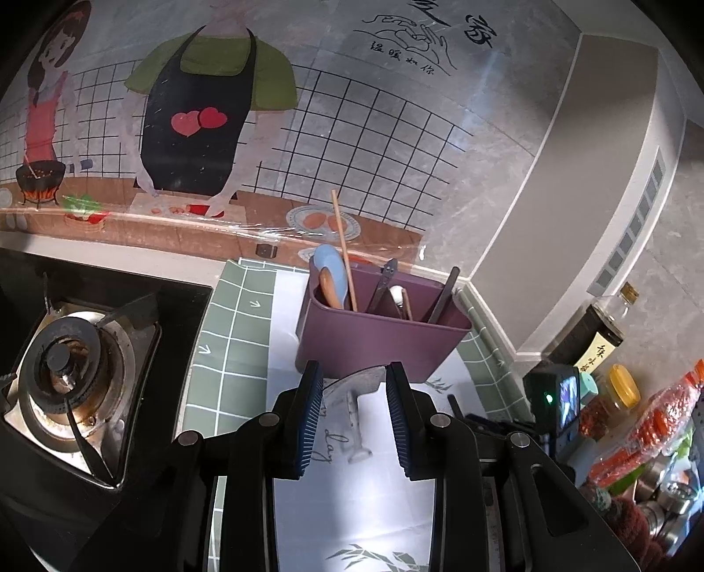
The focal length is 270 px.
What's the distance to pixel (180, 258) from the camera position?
Roughly 36.4 cm
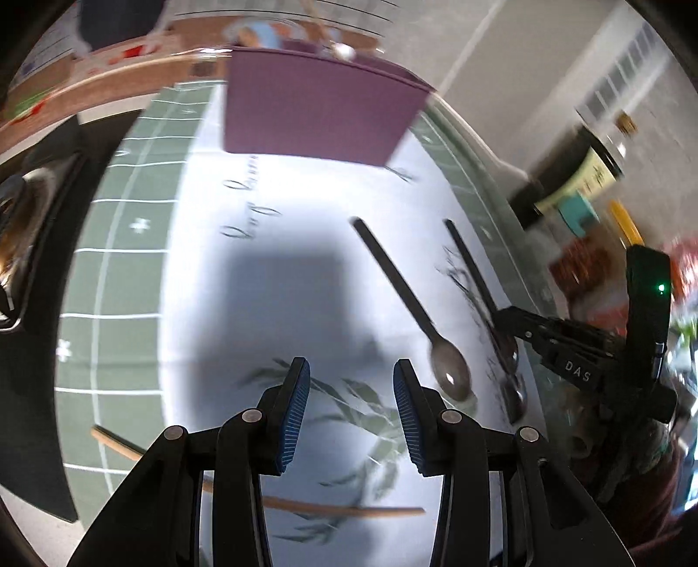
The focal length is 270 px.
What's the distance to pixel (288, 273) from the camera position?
Roughly 17.7 cm
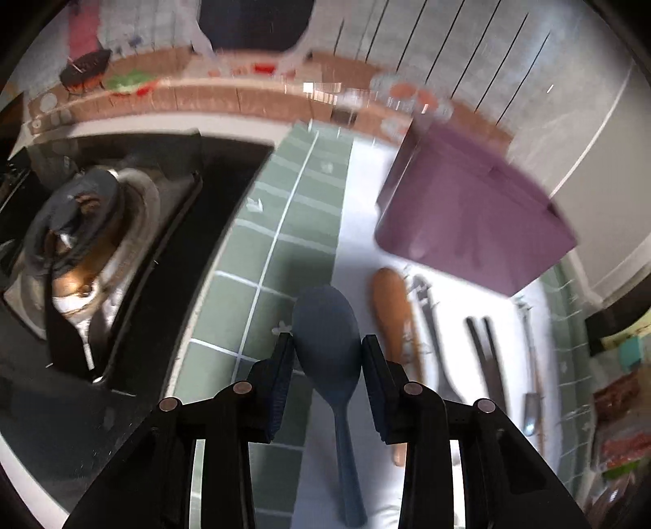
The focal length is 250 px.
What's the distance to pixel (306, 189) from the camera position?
Roughly 22.8 cm
